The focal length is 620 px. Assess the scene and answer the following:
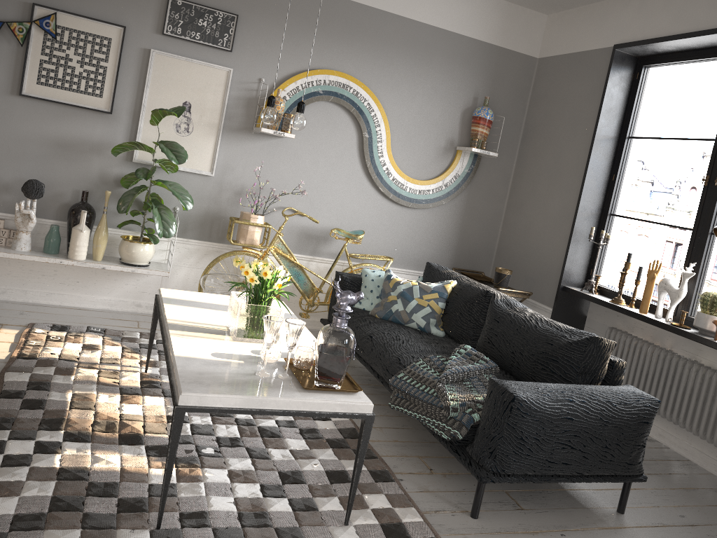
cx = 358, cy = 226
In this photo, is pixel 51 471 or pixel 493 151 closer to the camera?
pixel 51 471

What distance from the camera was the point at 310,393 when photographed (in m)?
2.29

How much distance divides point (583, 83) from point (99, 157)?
3.68 metres

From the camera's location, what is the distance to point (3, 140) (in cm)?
413

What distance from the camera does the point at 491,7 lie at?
17.2ft

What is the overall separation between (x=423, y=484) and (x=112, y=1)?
143 inches

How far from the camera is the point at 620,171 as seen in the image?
4.66 metres

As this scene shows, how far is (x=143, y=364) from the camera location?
11.6ft

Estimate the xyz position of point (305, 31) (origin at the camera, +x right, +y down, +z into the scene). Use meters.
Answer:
(-0.40, -1.48, 4.72)

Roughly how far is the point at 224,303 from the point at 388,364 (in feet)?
3.18

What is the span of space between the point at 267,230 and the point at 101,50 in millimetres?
1730

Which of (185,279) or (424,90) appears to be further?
(424,90)

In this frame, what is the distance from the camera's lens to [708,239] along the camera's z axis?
12.7 feet

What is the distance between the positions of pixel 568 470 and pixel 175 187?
9.99 ft

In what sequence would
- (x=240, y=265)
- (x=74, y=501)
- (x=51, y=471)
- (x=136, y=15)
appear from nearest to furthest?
(x=74, y=501), (x=51, y=471), (x=240, y=265), (x=136, y=15)

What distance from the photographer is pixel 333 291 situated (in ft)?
15.0

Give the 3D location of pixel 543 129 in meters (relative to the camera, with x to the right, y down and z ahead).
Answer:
(1.56, -0.82, 5.25)

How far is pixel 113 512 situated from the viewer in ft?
7.07

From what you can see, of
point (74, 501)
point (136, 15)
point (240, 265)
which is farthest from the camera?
point (136, 15)

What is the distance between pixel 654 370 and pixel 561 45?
8.88ft

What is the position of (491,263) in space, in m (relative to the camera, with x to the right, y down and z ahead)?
(1.21, 0.34, 5.63)

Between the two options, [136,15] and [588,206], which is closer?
[136,15]

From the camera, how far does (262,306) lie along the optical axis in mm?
2728
